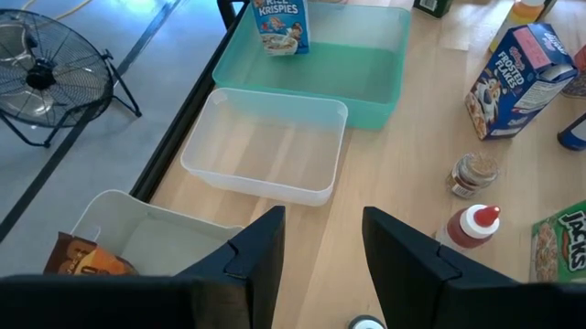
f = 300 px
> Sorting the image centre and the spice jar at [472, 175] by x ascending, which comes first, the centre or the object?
the centre
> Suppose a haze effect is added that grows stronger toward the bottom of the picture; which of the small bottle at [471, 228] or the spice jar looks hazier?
the small bottle
